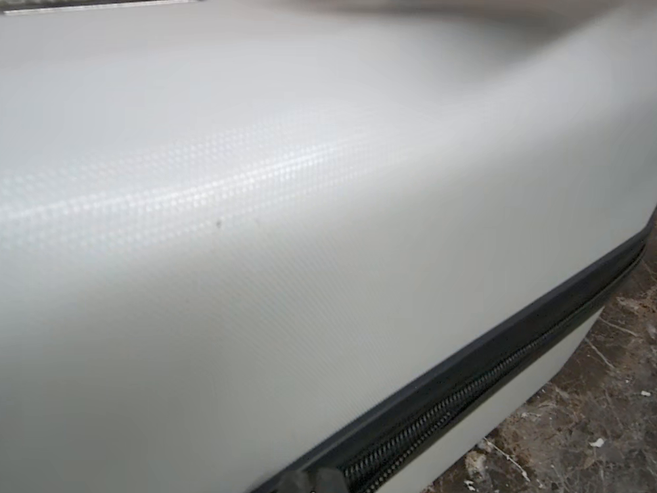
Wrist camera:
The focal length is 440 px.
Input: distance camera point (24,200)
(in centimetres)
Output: Depth: 6 centimetres.
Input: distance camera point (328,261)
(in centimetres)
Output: Depth: 9 centimetres.
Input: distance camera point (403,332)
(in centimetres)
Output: Depth: 12 centimetres.
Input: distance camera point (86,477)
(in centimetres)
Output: Depth: 7 centimetres.
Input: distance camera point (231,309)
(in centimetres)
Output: Depth: 8 centimetres.
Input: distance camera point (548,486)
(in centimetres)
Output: Depth: 25 centimetres.
